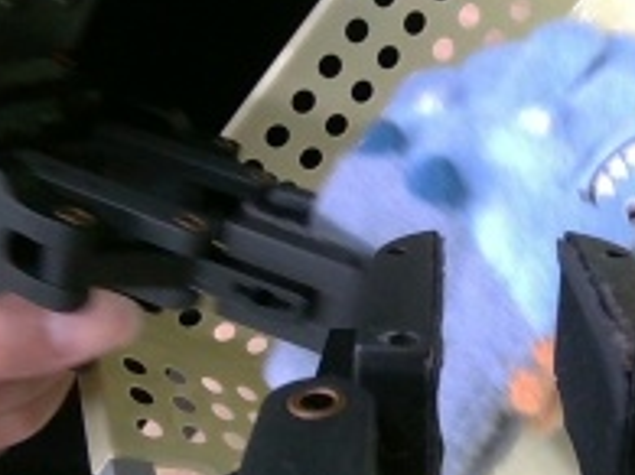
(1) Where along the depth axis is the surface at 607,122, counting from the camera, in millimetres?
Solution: 163mm
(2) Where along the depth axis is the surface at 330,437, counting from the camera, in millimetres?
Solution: 55mm
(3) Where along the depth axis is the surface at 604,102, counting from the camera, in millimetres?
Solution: 165mm
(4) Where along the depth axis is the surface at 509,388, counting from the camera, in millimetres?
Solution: 137mm
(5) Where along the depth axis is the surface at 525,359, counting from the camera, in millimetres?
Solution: 138mm
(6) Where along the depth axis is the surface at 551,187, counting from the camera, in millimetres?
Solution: 155mm
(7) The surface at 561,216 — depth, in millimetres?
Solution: 152mm
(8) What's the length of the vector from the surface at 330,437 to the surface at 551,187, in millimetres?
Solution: 116mm
